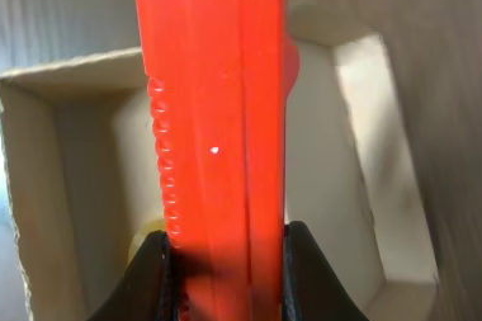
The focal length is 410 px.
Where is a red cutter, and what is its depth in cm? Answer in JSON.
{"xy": [211, 74], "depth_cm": 6.8}
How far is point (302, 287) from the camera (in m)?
0.066
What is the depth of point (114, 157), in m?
0.310
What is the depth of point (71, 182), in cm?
30.2
